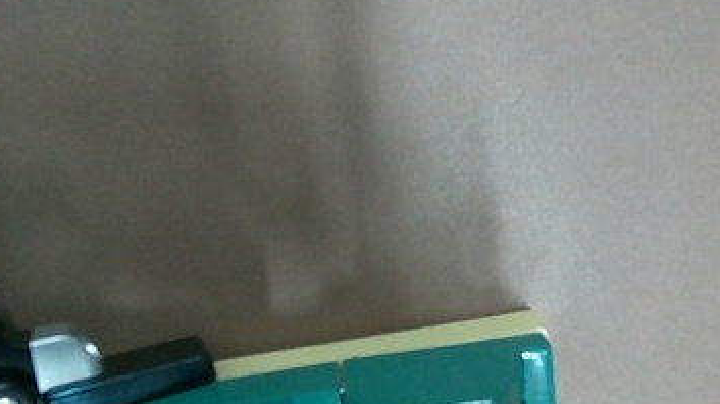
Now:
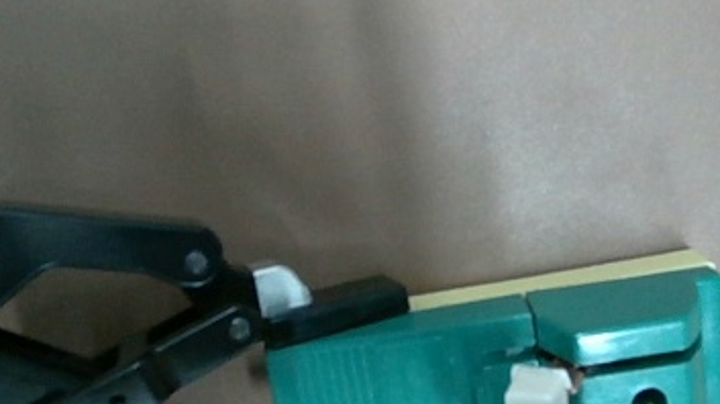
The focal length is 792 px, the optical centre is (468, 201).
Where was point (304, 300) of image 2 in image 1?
[92, 371]
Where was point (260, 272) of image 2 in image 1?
[38, 342]
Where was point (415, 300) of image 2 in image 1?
[222, 367]
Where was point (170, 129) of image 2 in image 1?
out of view
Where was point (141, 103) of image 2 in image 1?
out of view
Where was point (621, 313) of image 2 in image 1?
[433, 390]
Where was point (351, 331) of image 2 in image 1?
out of view
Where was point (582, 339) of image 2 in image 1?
out of view
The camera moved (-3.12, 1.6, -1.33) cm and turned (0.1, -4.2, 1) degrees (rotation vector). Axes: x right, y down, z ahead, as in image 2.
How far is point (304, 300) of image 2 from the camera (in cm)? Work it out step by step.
Same point in image 1: (92, 371)
Lens distortion: small
Without the rotation = (92, 371) rotated by (-0.1, 4.2, -1) degrees = (164, 373)
Shift in x = 164 - 304 = -140 px
Pixels from centre = 164 - 468 = -304 px
Depth = (focal length * move right - pixels from centre * move ahead) / shift = (792 * (-3.12) - (-304) * (-1.33)) / (-140) = (-2471.04 - 404.32) / (-140) = -2875.36 / (-140) = 20.5 cm
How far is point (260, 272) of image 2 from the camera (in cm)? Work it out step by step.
Same point in image 1: (38, 342)
Lens distortion: small
Without the rotation = (38, 342) rotated by (-0.1, 4.2, -1) degrees = (113, 345)
Shift in x = 113 - 260 = -147 px
Pixels from centre = 113 - 468 = -355 px
Depth = (focal length * move right - pixels from centre * move ahead) / shift = (792 * (-3.12) - (-355) * (-1.33)) / (-147) = (-2471.04 - 472.15) / (-147) = -2943.19 / (-147) = 20.0 cm
